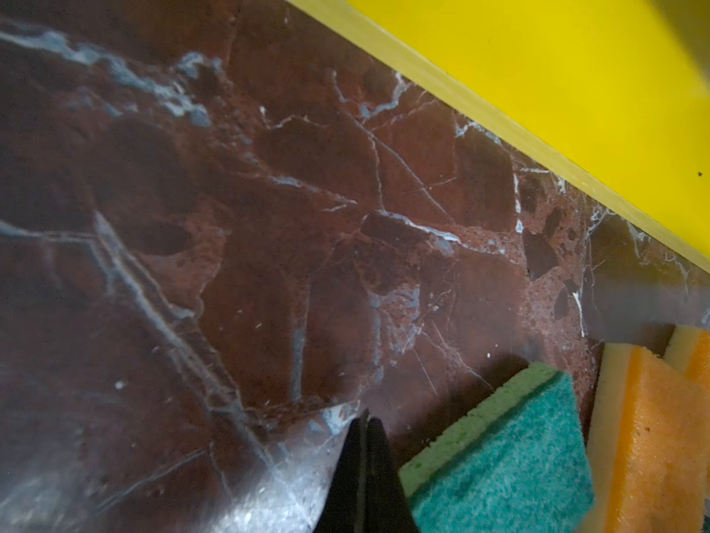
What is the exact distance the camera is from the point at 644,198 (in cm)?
17.9

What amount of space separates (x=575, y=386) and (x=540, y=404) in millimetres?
69

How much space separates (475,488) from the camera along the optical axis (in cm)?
11.1

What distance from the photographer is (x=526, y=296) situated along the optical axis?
15.2cm

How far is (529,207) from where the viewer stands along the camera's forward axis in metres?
0.152

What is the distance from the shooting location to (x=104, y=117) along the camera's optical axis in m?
0.081

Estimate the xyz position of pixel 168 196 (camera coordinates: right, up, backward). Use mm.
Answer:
(-53, 19, -88)

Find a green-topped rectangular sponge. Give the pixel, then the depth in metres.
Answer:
[505,452], 0.118 metres

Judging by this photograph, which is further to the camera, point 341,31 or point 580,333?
point 580,333

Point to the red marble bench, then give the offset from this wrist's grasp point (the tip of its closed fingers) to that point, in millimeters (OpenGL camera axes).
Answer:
[218, 231], offset (-44, 60, 1)

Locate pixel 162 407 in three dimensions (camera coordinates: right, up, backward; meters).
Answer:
(-0.054, -0.037, -0.087)

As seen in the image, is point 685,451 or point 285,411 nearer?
point 285,411

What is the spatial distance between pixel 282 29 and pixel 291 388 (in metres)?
0.112

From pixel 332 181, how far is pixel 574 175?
0.140 meters

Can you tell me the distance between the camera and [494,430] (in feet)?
0.390

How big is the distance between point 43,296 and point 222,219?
0.045 meters

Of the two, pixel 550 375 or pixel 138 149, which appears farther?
pixel 550 375

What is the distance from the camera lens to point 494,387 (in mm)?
143

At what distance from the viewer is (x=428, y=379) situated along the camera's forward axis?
0.126m
